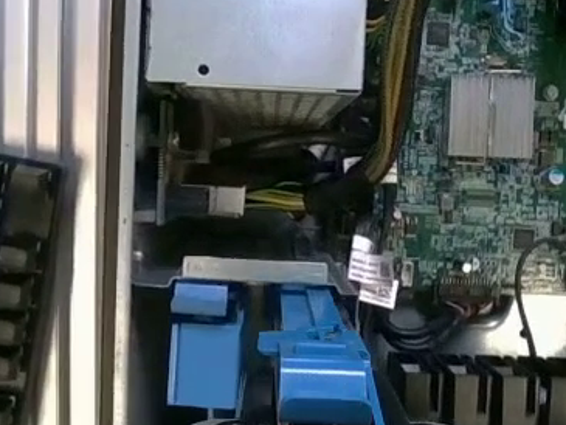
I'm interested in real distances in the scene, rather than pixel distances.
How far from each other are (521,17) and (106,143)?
23.7 centimetres

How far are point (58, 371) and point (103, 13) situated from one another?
0.206 m

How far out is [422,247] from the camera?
1.083ft

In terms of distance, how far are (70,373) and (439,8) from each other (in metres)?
0.287

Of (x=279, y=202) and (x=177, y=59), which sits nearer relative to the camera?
(x=177, y=59)

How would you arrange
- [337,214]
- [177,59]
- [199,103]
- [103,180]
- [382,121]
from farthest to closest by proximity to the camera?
[103,180]
[337,214]
[382,121]
[199,103]
[177,59]

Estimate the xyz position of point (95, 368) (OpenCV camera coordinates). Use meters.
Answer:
(-0.108, 0.089, 0.349)

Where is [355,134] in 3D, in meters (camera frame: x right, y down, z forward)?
(0.030, -0.033, 0.254)

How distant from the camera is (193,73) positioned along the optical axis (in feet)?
0.573

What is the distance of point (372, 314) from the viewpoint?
1.089 feet

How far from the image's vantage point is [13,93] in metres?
0.340

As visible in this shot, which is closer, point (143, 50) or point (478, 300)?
point (143, 50)

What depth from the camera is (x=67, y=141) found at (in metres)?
0.343

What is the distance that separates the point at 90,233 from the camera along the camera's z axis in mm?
346

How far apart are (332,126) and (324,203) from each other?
3.3cm

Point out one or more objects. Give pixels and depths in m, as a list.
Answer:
- disk [318,419]: 0.117 m

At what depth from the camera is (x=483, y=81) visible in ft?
1.033

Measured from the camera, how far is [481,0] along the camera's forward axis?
1.047 ft
